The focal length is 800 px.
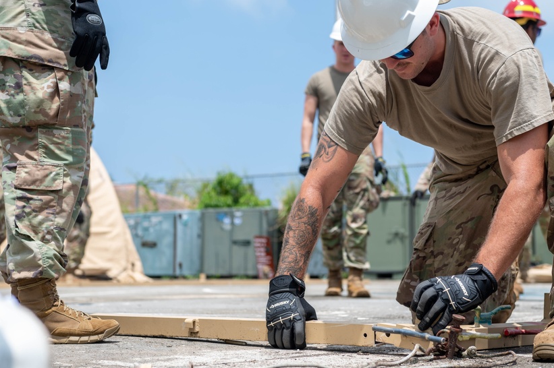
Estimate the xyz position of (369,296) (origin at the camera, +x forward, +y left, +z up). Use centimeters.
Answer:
(645, -75, -91)

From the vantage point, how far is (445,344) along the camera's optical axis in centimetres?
229

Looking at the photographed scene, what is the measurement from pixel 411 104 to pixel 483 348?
87 cm

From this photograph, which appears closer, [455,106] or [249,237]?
[455,106]

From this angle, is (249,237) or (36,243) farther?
(249,237)

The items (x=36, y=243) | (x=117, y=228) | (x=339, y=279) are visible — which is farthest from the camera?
(x=117, y=228)

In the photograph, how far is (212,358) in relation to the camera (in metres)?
2.31

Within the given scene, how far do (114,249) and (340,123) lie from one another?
974cm

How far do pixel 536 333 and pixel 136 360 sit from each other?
4.42 feet

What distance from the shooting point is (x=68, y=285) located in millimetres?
9906

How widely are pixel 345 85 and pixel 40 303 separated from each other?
51.2 inches

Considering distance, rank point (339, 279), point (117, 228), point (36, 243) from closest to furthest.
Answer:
point (36, 243)
point (339, 279)
point (117, 228)

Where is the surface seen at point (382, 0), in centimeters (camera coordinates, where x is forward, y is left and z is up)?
(249, -33, 58)

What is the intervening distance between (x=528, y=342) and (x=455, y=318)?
659 mm

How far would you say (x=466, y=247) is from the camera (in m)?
3.02

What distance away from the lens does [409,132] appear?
2.91 metres

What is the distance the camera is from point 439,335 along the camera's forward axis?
7.79 feet

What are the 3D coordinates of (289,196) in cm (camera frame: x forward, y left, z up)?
(1369, -22, -21)

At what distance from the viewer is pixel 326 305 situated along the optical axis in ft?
17.2

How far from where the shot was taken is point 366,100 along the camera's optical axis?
276cm

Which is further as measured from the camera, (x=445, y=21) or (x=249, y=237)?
(x=249, y=237)

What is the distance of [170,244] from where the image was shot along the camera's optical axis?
47.7 ft

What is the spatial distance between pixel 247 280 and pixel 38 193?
33.7ft
